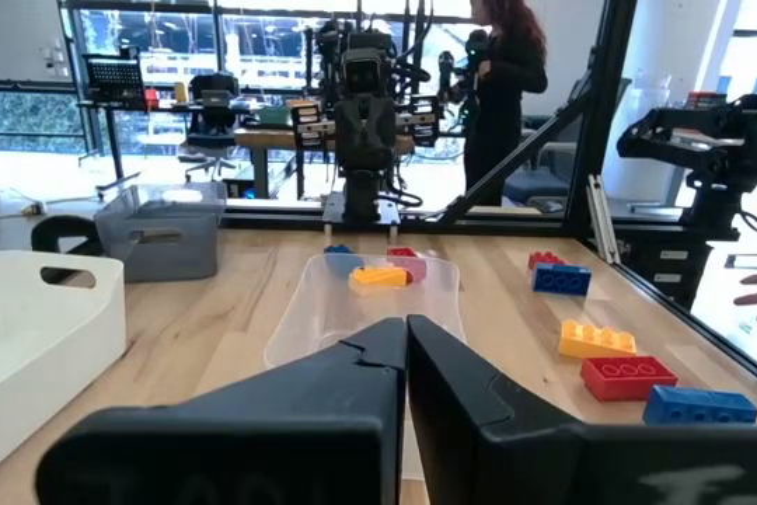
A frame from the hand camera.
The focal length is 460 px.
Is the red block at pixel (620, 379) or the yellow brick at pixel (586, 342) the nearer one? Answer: Should be the red block.
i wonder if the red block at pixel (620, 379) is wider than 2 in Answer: No
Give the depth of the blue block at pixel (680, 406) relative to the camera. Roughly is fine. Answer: 13 in, roughly.
